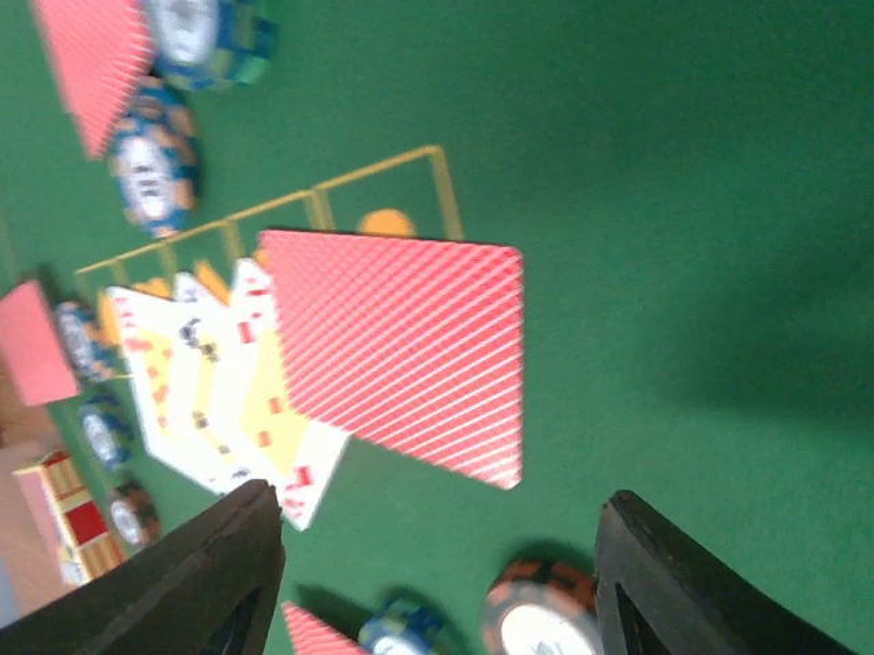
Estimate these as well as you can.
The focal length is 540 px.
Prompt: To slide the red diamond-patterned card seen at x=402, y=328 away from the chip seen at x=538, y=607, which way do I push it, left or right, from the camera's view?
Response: left

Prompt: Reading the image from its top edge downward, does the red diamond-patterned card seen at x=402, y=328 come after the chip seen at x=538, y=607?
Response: no

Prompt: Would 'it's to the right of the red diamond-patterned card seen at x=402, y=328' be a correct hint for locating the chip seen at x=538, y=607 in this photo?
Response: yes

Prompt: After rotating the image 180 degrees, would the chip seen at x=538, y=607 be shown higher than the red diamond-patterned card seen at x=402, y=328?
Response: yes

